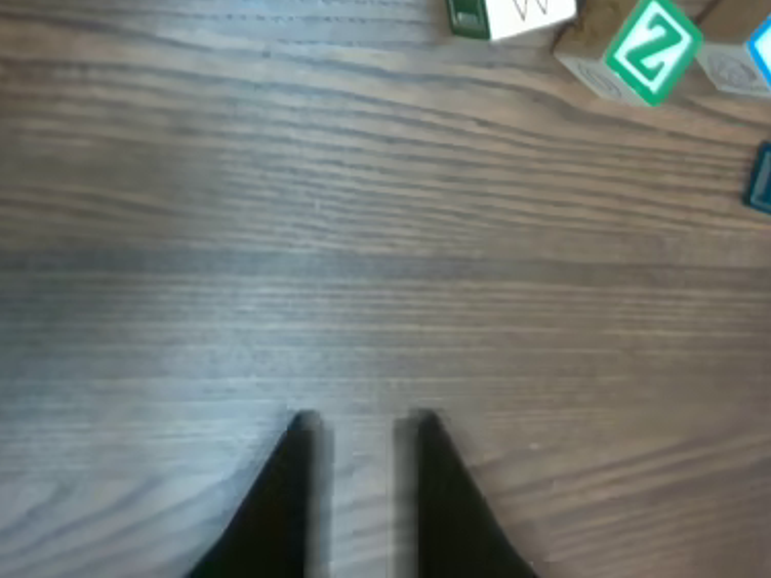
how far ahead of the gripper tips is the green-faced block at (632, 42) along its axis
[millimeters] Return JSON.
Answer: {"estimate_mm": 149}
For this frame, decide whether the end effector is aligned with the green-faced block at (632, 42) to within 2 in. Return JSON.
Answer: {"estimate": false}
